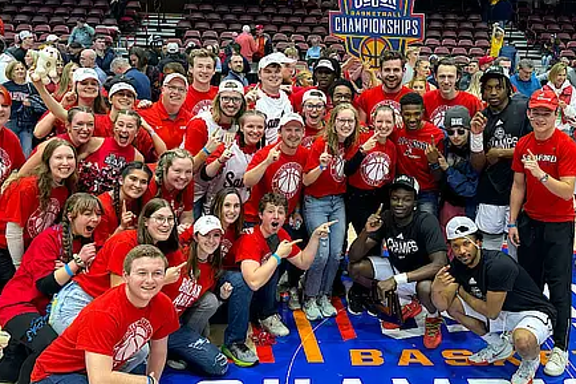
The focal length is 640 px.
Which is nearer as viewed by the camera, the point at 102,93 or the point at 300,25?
the point at 102,93

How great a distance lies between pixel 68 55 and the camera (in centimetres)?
863

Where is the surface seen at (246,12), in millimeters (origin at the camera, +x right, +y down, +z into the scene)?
(-1064, -4560, 16273)

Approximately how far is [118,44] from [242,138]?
10413mm

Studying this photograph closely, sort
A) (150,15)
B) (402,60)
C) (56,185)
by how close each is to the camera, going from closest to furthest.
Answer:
(56,185), (402,60), (150,15)

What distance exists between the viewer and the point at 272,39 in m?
14.5

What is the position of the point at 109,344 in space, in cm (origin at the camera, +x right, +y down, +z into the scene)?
(-74, 63, 269)

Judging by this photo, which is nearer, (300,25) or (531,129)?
(531,129)

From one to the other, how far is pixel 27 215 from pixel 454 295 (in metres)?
2.44

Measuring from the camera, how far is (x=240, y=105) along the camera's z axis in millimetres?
4147

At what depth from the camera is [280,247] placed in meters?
3.73

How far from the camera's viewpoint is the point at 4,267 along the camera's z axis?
345cm

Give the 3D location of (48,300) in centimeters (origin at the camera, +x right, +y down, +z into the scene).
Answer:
(-126, 57, 340)

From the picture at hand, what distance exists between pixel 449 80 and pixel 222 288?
2.26m

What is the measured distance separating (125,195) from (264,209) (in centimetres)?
85

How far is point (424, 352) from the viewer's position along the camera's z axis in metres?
4.10

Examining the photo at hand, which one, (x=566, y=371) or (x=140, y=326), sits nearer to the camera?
(x=140, y=326)

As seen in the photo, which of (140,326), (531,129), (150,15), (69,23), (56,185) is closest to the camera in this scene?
(140,326)

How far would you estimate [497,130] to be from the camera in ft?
14.0

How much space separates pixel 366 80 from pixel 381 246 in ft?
7.49

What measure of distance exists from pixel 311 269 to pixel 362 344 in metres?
0.61

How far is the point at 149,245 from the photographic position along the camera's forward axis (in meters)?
2.97

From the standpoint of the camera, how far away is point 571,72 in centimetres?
757
